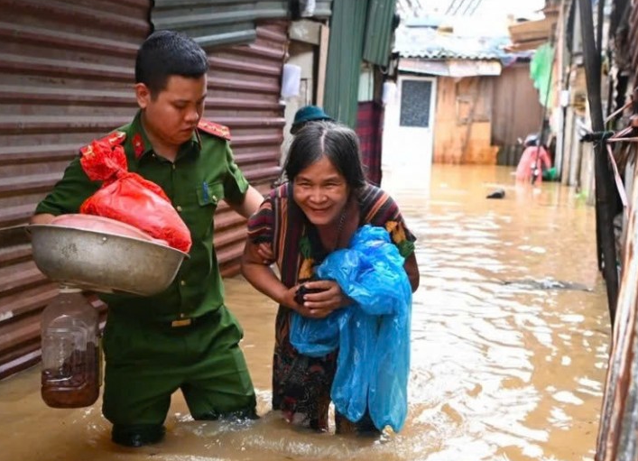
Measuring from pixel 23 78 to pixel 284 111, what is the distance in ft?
15.6

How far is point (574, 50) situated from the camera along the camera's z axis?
66.6ft

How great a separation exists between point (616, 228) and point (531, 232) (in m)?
5.38

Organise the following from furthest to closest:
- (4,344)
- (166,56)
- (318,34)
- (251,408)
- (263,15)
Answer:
(318,34), (263,15), (4,344), (251,408), (166,56)

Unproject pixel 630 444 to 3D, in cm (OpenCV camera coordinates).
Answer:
(37, 25, 97)

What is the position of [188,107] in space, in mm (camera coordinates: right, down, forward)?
(-500, -469, 3109)

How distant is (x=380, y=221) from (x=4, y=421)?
2067 mm

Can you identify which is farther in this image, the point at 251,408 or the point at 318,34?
the point at 318,34

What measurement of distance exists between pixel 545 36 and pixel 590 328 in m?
19.8

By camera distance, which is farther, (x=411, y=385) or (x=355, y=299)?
(x=411, y=385)

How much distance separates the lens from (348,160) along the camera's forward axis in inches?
128

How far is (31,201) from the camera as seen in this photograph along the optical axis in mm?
4622

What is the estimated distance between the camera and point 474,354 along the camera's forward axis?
5628 millimetres

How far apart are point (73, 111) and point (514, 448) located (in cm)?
323

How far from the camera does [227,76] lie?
7.45 metres

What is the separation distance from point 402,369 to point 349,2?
7840mm

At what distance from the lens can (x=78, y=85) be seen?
16.6ft

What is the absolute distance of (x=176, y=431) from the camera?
3.73 metres

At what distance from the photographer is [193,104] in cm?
312

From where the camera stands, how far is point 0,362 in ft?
14.5

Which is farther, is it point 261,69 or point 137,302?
point 261,69

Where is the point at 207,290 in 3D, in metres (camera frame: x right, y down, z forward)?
(-0.48, 0.25, 3.48)

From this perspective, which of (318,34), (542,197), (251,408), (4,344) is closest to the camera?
(251,408)
